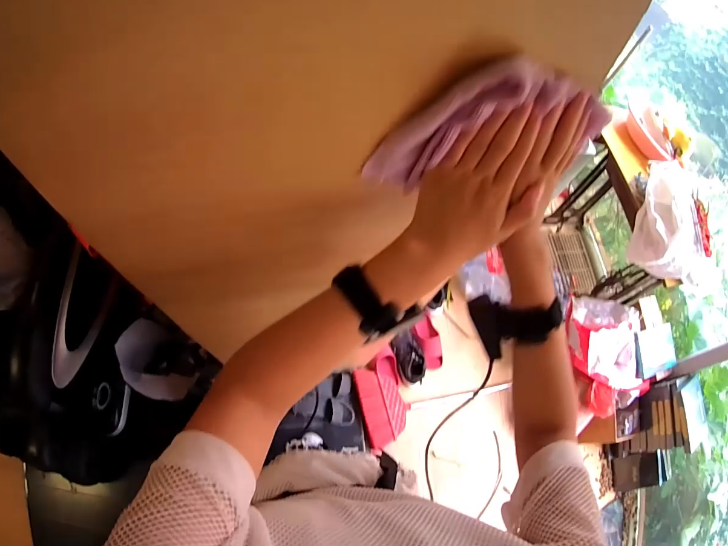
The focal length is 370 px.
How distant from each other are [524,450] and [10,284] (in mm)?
1189

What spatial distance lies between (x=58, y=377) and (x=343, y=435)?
99.7 centimetres

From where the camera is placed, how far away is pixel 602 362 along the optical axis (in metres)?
1.214

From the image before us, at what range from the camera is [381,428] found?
1.335m

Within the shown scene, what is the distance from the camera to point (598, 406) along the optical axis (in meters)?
1.194

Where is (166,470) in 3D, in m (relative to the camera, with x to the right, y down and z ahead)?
(-0.128, 0.135, 0.199)

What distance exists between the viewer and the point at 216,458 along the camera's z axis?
217 millimetres

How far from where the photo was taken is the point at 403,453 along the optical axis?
1.356 m

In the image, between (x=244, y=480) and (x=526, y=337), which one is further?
(x=526, y=337)

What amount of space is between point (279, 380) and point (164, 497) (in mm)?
137

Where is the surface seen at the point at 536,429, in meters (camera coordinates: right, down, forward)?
(0.186, 0.157, 0.333)

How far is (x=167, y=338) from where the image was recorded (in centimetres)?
125.0

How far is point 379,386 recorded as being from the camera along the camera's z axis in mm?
1368

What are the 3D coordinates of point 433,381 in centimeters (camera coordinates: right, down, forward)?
(29.0, 42.9, 144.4)

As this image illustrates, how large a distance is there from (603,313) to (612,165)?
0.597 meters

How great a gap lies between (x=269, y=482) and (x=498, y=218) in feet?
1.308

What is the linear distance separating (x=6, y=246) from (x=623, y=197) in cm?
211.1

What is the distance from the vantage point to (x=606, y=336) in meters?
1.179

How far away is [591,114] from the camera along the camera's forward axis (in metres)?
0.241
